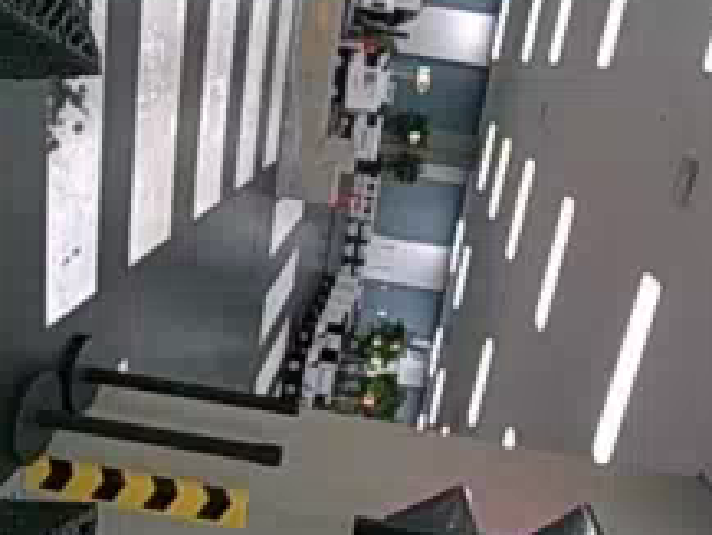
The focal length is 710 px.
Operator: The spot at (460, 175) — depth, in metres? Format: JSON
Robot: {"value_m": 14.278}
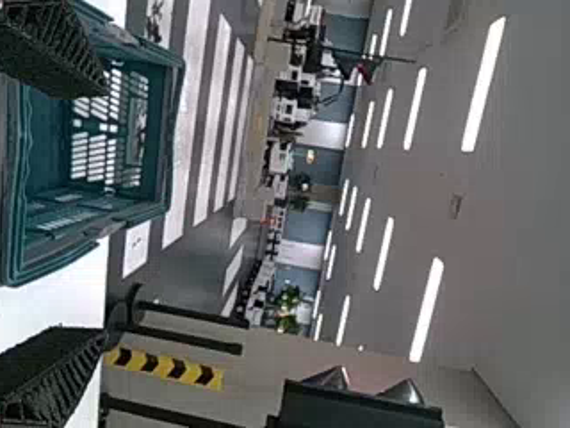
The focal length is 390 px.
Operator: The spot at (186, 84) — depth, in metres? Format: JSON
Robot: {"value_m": 3.167}
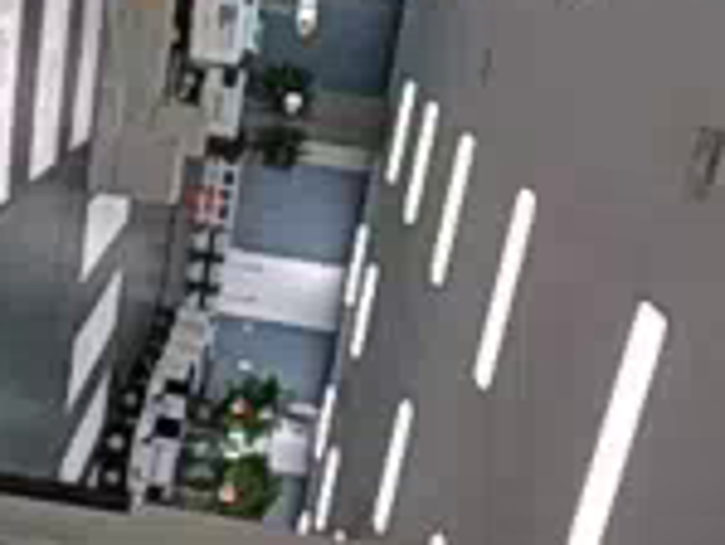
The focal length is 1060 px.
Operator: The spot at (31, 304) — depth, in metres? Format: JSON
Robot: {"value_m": 5.329}
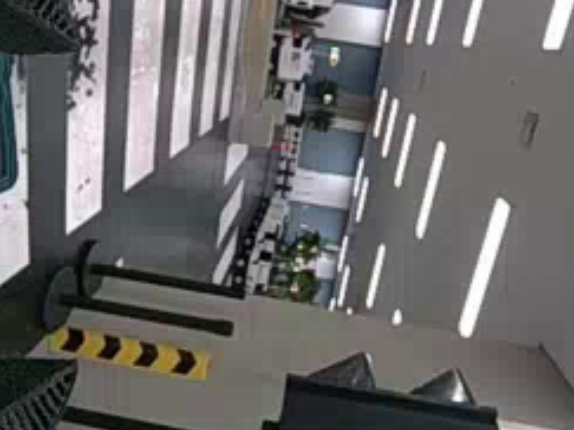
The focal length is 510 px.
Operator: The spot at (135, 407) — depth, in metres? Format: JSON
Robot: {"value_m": 2.560}
